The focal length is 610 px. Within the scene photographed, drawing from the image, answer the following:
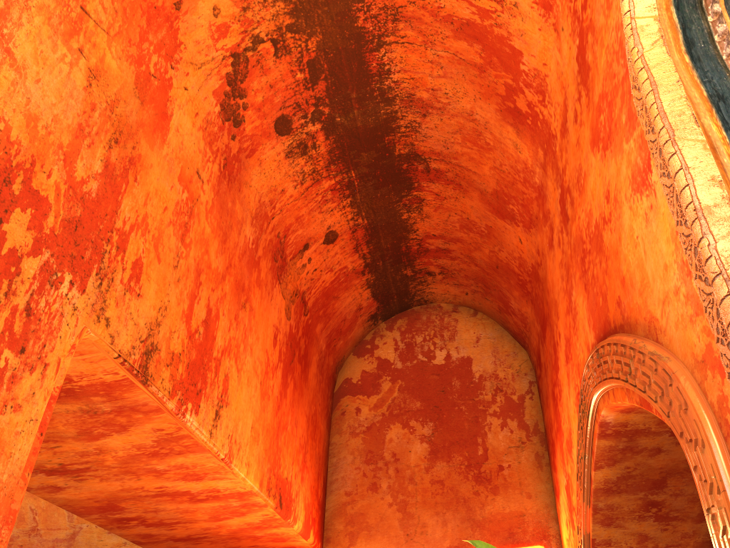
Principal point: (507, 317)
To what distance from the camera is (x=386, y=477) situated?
5590 millimetres

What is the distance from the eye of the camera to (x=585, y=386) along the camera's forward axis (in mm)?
3388

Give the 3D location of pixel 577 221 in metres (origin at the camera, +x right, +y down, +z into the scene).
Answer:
(0.37, -0.54, 3.44)

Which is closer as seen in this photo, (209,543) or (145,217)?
(145,217)

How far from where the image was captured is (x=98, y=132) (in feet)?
7.81

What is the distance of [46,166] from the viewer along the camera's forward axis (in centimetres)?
206

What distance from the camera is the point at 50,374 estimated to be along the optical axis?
2.00m

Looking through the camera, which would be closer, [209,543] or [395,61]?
[395,61]

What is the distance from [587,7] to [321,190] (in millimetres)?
2690

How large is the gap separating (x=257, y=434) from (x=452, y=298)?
3.03m

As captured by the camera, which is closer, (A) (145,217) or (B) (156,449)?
(A) (145,217)

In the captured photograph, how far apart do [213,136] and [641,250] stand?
2.64 metres

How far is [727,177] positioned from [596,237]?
145cm

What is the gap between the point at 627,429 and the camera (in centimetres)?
338

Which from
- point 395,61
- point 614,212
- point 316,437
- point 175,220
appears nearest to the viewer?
point 614,212

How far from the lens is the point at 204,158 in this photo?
335cm

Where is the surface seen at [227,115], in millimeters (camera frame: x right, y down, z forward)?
(-1710, -1200, 3616)

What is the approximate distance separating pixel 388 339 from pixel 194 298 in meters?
3.32

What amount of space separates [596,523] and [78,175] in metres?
3.20

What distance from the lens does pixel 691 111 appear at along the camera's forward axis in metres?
1.71

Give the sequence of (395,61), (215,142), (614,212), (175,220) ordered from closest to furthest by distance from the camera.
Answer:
(614,212) < (175,220) < (215,142) < (395,61)

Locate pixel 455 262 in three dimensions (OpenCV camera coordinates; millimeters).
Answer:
(-569, -543, 6043)

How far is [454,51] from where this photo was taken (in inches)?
161
